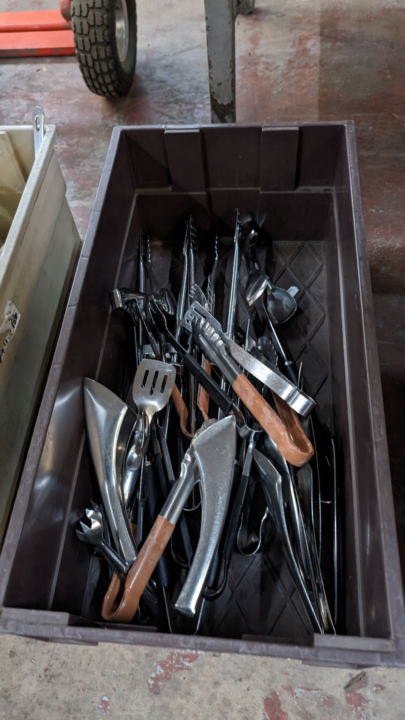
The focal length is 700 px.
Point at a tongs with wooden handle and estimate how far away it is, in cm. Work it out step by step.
Pixel: (255, 401)
Edge pixels: (193, 323), (307, 461)
Span in pixels = √((307 − 193)² + (461 − 323)²) = 179 px
Actual span ≈ 22.0 cm
Distance from the camera = focal length × actual span / span in pixels = 700 × 22.0 / 179 = 86.0 cm
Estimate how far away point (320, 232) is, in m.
1.141
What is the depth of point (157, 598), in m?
0.806
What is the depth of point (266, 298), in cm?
106.1
